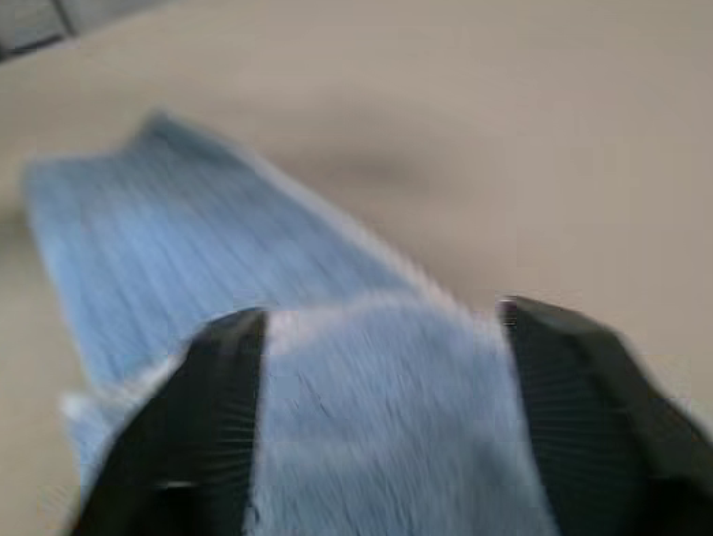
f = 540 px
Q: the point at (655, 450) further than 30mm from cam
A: yes
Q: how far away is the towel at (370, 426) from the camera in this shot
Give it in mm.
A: ~126mm
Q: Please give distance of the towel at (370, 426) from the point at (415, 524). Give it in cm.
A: ~2.7cm
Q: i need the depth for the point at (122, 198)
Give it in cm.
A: ~27.6cm
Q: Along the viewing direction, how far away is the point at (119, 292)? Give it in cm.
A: ~21.5cm
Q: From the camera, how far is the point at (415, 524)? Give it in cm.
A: ~10.5cm
